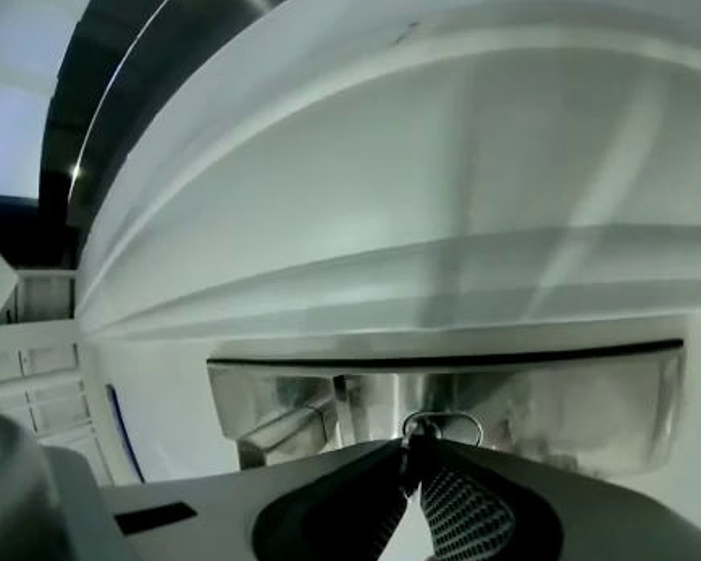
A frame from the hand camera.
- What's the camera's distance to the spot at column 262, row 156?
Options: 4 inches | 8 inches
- 4 inches
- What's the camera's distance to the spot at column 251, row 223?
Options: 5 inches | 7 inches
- 5 inches
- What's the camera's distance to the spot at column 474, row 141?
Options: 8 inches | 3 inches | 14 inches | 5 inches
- 3 inches
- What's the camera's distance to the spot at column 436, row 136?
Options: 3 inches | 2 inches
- 3 inches
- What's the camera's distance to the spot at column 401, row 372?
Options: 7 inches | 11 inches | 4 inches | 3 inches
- 4 inches
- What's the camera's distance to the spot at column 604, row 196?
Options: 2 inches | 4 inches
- 2 inches
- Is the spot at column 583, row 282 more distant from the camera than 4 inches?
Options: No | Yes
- No
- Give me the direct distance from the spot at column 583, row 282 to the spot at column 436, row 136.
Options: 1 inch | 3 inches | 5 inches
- 3 inches
